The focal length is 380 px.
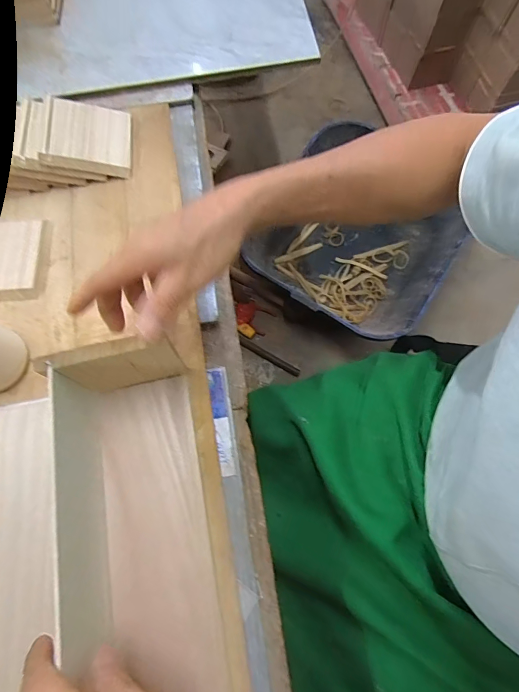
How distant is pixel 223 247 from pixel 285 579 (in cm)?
36.9

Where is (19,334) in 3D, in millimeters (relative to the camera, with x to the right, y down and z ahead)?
(-243, -11, 381)

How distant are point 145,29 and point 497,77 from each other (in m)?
1.084

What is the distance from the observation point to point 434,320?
116.9 cm

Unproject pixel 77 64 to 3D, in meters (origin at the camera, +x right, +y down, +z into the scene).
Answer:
(-0.237, -0.368, 0.492)

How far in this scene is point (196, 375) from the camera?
36.6 centimetres

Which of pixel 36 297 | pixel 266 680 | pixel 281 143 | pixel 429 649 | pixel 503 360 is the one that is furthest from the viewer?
pixel 281 143

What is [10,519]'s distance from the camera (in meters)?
0.319

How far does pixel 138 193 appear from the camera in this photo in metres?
0.436

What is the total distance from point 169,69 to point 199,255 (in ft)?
1.264

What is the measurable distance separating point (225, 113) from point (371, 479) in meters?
1.436

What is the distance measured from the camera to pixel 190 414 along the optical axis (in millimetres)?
350

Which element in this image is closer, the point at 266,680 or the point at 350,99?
the point at 266,680

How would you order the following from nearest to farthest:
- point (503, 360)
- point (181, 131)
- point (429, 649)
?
point (503, 360)
point (429, 649)
point (181, 131)

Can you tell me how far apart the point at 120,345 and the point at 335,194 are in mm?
195

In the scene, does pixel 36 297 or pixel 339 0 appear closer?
pixel 36 297

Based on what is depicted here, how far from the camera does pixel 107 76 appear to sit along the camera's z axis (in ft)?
1.591

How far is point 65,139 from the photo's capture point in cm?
42.7

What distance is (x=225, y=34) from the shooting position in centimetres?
49.8

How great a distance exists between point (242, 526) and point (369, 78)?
63.43 inches

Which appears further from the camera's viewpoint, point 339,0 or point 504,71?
point 339,0

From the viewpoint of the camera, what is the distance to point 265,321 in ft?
3.630

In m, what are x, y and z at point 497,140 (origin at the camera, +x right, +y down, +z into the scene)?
(0.162, -0.140, 0.257)
